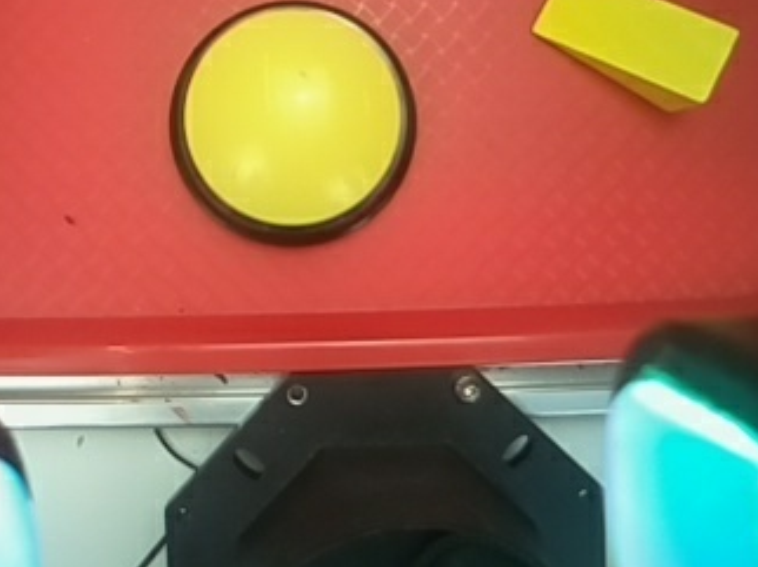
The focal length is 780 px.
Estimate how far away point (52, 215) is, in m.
0.288
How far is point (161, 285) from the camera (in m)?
0.287
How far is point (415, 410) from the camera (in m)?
0.269
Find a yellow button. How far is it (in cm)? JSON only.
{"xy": [293, 125], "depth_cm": 25.5}
